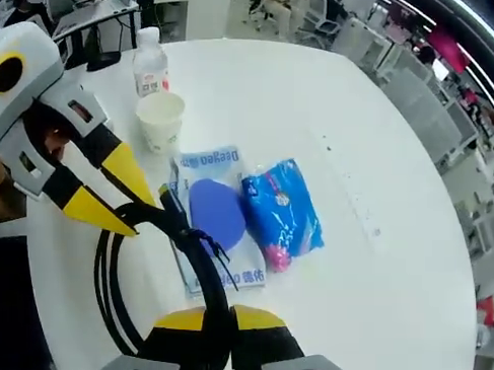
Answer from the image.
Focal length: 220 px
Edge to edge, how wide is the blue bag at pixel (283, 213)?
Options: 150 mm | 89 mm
89 mm
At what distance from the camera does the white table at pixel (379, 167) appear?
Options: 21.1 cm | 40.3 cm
40.3 cm
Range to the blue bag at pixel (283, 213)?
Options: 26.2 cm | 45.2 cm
26.2 cm
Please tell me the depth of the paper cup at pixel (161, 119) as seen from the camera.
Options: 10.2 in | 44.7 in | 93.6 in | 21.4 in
10.2 in
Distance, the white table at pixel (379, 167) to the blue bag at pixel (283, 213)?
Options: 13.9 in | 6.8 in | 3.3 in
13.9 in
